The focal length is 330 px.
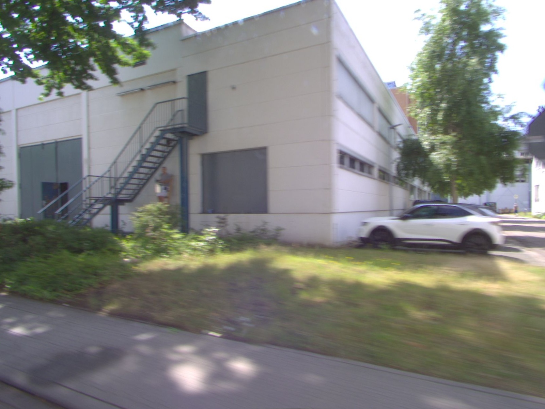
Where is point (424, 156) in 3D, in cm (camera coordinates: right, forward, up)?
(820, 1755, 246)

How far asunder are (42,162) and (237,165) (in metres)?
12.9

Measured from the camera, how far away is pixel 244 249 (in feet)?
30.4

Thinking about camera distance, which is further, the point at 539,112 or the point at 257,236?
the point at 257,236

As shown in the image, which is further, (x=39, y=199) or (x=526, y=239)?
(x=39, y=199)

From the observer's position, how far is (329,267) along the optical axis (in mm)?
7058

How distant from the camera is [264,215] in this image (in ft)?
39.0

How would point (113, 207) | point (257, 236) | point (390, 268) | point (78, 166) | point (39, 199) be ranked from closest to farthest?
point (390, 268) < point (257, 236) < point (113, 207) < point (78, 166) < point (39, 199)

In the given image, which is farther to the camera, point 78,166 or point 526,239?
point 78,166

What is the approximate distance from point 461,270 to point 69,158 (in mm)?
18435

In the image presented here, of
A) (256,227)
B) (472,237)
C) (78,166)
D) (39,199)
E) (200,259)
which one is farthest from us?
(39,199)

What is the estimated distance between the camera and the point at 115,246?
27.2ft

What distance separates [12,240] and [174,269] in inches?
137

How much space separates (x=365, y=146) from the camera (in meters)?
14.1

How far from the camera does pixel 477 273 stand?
624cm

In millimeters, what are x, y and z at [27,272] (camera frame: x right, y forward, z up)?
(-4325, 6205, -1160)

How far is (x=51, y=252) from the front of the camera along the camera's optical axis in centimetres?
744

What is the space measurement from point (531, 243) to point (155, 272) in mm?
14390

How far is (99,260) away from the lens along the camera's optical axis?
22.2 ft

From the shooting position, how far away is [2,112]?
7323 mm

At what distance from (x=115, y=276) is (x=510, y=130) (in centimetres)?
1678

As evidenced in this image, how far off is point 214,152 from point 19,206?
14.1 m

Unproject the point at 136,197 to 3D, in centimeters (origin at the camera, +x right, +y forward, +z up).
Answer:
(-584, 1492, 26)
